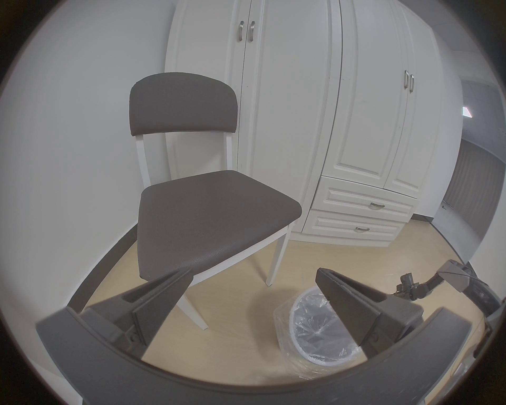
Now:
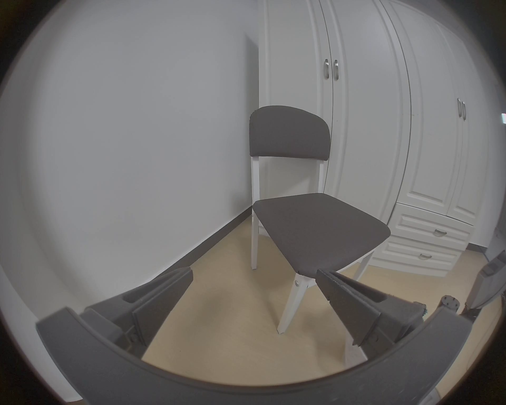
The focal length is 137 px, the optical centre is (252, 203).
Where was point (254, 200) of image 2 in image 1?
[144, 187]
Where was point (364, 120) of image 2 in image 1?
[280, 85]
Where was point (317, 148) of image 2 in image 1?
[219, 119]
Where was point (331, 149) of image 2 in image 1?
[239, 119]
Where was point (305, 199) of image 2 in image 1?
[204, 178]
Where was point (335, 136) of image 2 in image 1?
[246, 105]
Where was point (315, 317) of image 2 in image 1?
[241, 305]
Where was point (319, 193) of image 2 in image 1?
[228, 170]
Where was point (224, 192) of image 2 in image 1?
[136, 179]
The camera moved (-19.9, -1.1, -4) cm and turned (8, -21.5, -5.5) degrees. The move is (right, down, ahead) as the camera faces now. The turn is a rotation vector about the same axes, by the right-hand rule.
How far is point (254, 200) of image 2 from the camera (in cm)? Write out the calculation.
In image 1: (144, 187)
Lens distortion: too large to triangulate
Depth ≈ 54.1 cm
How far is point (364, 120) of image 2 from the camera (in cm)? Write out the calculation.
In image 1: (280, 85)
Lens distortion: too large to triangulate
Depth ≈ 45.8 cm
